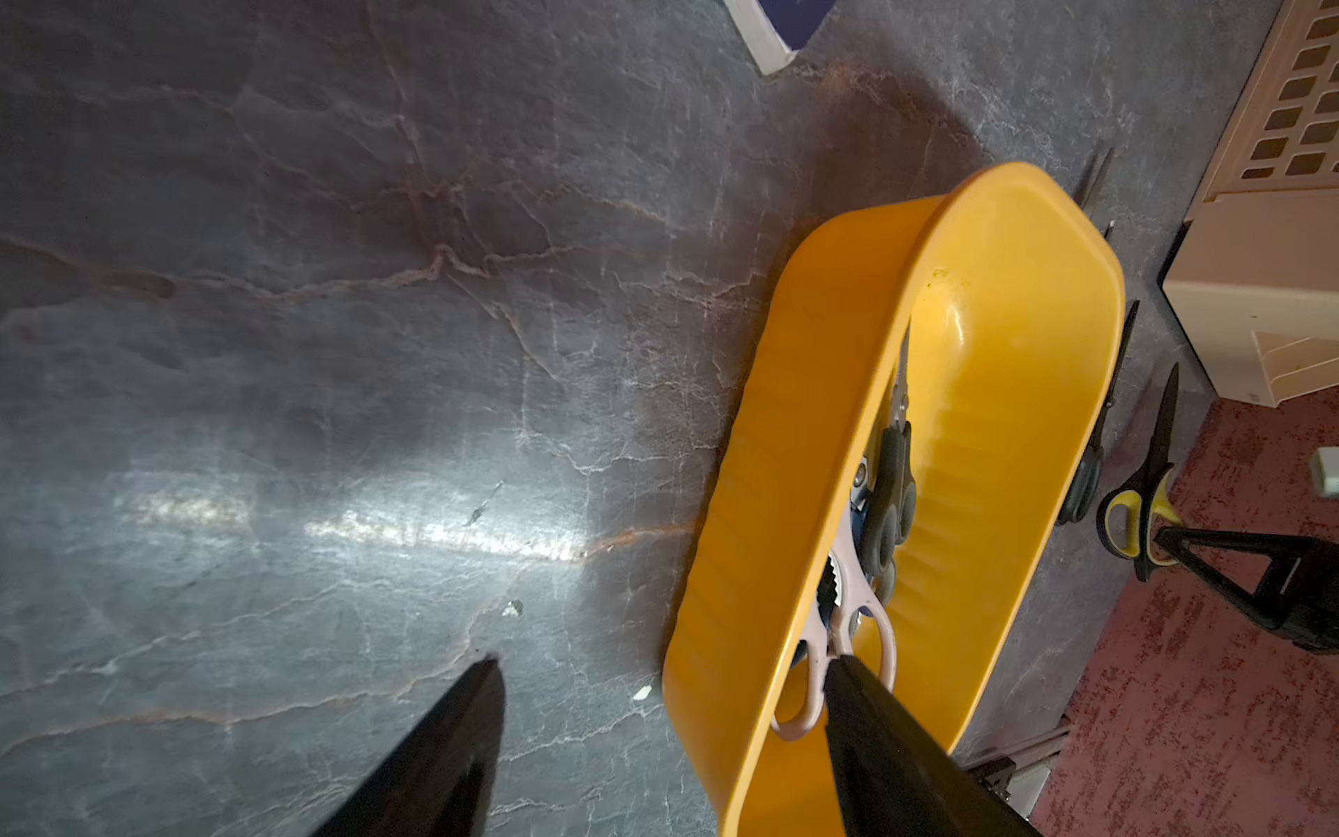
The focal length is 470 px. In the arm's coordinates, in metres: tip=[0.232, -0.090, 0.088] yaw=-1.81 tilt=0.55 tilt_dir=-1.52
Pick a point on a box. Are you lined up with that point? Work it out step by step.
Box: pixel (783, 471)
Spot straight below the gripper: (548, 508)
Gap right in the image ≈ 0.066 m
Gap up in the image ≈ 0.014 m
Image right, in the arm's axes = (cos(yaw), sin(yaw)) = (cos(-1.81), sin(-1.81)) = (-0.237, -0.972)
Image up, in the arm's axes = (-sin(yaw), cos(yaw)) = (0.972, -0.237)
Move = gap right × image right + gap up × image up = 0.066 × (-0.237, -0.972) + 0.014 × (0.972, -0.237) = (-0.002, -0.067) m
Target = tip + move = (0.232, -0.090) + (-0.002, -0.067) = (0.230, -0.157) m
Distance to move = √((-0.002)² + (-0.067)²) = 0.067 m
Lined up (within 0.02 m)? 0.067 ≥ 0.02, so no
